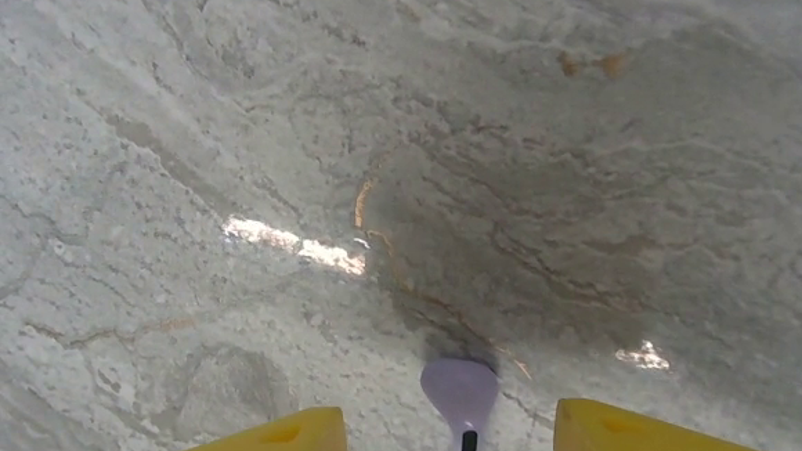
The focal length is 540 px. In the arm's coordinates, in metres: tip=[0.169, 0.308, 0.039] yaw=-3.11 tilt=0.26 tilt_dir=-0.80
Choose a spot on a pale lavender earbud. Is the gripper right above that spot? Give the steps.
Pale lavender earbud: at (459, 388)
Spot straight below the gripper: (466, 370)
Error right in the image ≈ -0.001 m
Error up in the image ≈ -0.003 m
Image right, in the arm's axes = (cos(yaw), sin(yaw)) = (cos(-3.11), sin(-3.11)) = (-1.000, -0.032)
Image up, in the arm's axes = (-sin(yaw), cos(yaw)) = (0.032, -1.000)
Move = error right * image right + error up * image up = -0.001 * (-1.000, -0.032) + (-0.003) * (0.032, -1.000) = (0.001, 0.003) m
Target = tip + move = (0.169, 0.308) + (0.001, 0.003) = (0.170, 0.311) m
Distance to move = sqrt(0.001^2 + 0.003^2) = 0.003 m
Lined up (within 0.02 m)? 0.003 < 0.02, so yes
